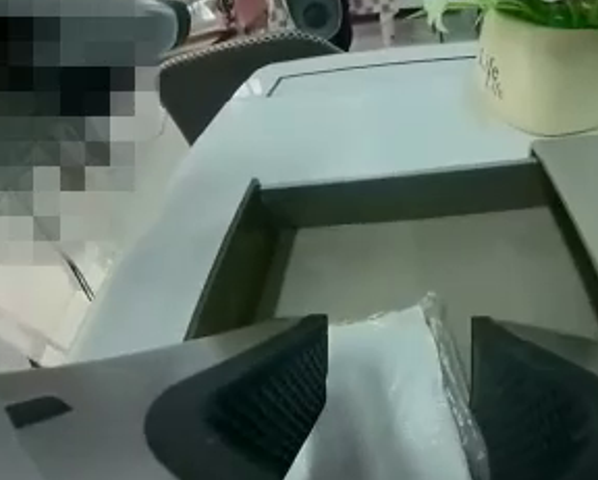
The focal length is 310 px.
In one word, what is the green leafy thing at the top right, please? Plant
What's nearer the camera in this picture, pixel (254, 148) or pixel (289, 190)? Pixel (289, 190), by the look of it.
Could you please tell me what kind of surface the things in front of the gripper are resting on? They are resting on a white tabletop.
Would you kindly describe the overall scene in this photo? A gripper with dark, ridged fingers is holding a white item in a clear plastic wrapping over an open grey box on a white table. A pale yellow pot with a green plant stands near the far right, and a chair is visible behind the table. The upper left part of the view is pixelated.
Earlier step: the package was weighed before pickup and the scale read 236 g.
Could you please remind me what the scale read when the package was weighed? It read 236 g.
